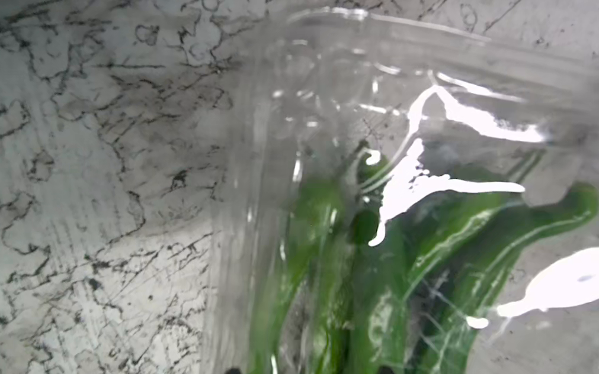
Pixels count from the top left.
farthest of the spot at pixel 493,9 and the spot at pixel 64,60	spot at pixel 493,9
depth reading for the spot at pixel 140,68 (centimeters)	12.2
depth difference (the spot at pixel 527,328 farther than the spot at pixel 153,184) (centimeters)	5.3
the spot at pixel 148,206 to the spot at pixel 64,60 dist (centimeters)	4.9
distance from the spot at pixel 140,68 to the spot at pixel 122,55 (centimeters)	0.6
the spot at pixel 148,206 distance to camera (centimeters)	13.4
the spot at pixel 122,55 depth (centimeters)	12.0
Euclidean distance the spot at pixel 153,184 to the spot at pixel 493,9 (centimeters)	13.4
